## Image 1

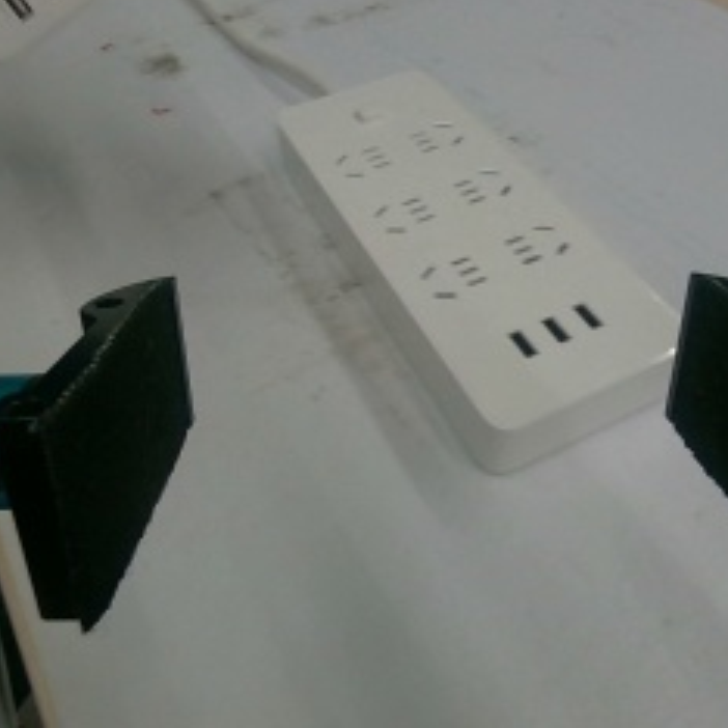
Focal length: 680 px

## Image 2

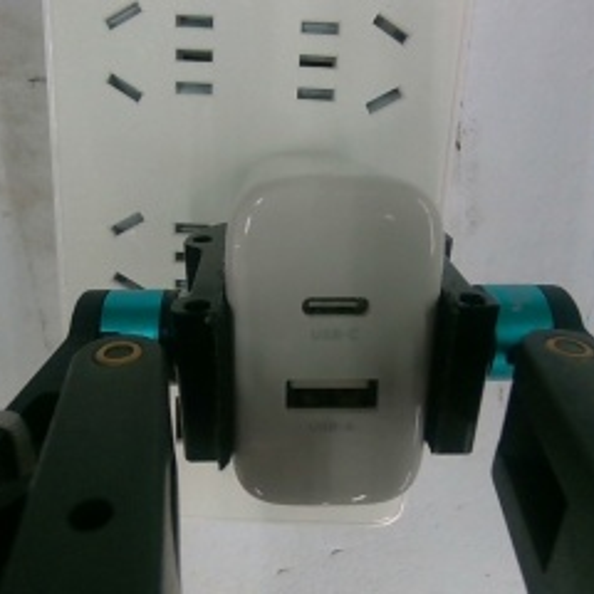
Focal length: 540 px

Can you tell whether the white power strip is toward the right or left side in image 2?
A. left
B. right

A

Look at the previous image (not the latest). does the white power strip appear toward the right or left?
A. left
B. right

B

